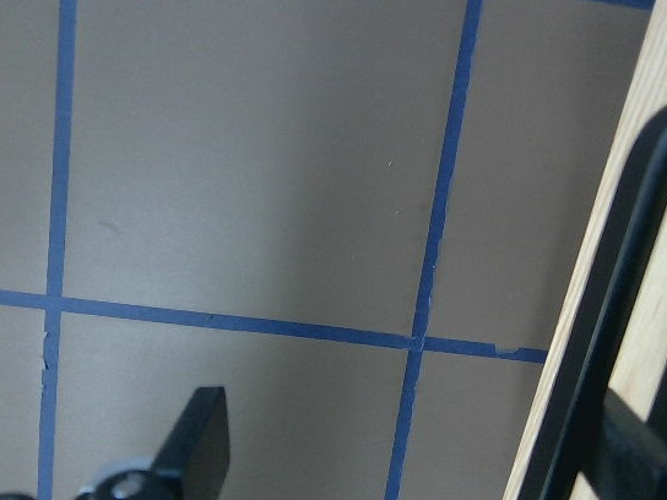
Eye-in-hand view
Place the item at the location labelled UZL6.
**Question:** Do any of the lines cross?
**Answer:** Yes, some of the lines on the surface cross.

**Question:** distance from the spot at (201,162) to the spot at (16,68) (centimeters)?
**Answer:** 12.2 cm

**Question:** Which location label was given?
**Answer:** UZL6

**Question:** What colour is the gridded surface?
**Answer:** Grey-brown

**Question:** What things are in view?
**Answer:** A grey-brown surface with blue lines, dark gripper fingers, and a pale wooden-looking object with a long black strip.

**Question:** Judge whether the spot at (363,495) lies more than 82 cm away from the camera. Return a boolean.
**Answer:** False

